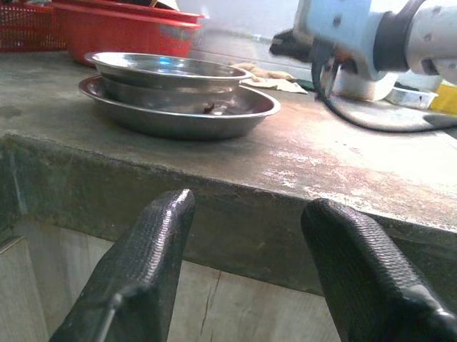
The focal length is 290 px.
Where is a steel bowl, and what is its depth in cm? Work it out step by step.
Position in the image: (162, 78)
Opposite edges: (95, 64), (239, 82)
Size in the image = √((239 - 95)² + (82 - 64)²) = 145 px
Actual size ≈ 12.0 cm
Distance = focal length × actual size / size in the image = 290 × 12.0 / 145 = 24.0 cm
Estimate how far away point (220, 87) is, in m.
0.249
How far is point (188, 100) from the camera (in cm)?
24.3
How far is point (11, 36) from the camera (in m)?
0.519
